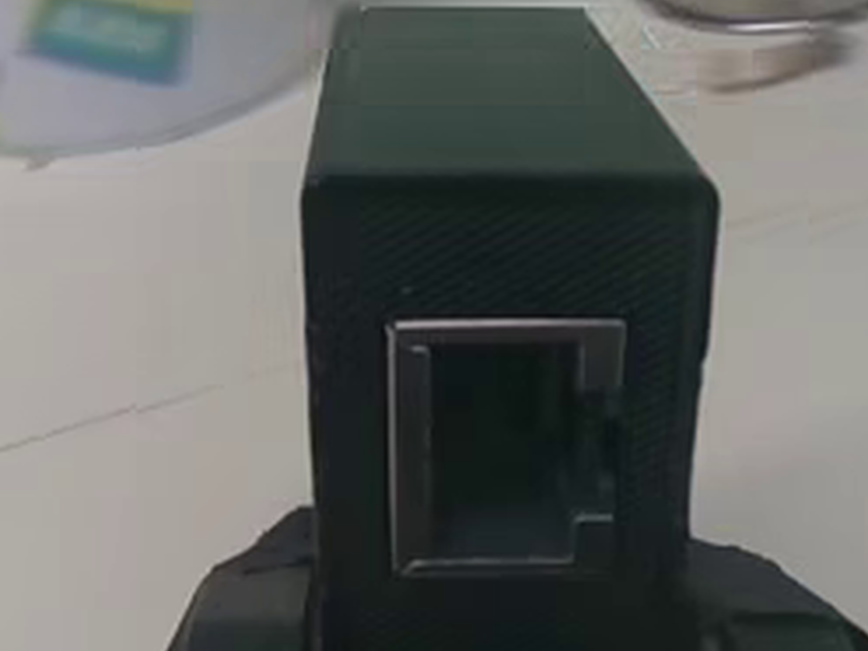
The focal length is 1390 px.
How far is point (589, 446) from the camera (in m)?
0.074
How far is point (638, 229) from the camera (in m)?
0.070
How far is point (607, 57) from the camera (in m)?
0.093
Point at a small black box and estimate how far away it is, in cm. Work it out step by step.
Pixel: (509, 617)
Endpoints: (316, 532), (687, 532)
Apparent size = 687 - 316 = 371 px
Real size ≈ 2.0 cm
Distance from the camera = focal length * real size / apparent size = 1390 * 2.0 / 371 = 7.5 cm
